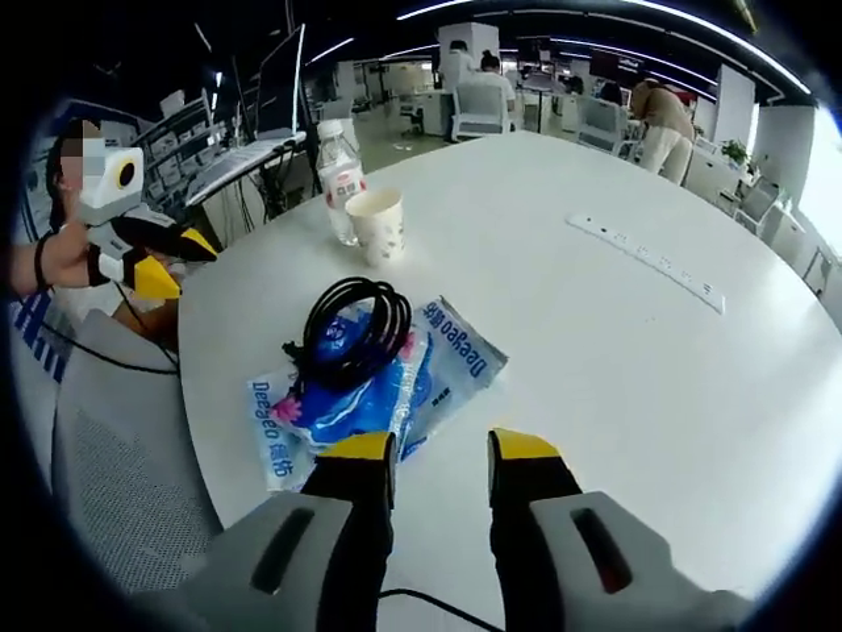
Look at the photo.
Input: Which direction, right or left, would the bottle at column 337, row 165 need to go to end up on the other side of the white power strip as seen by the camera?
Output: right
Input: Put a dot at the midpoint of the cup and the white power strip: is the white power strip to the dot's left or right?
Output: right
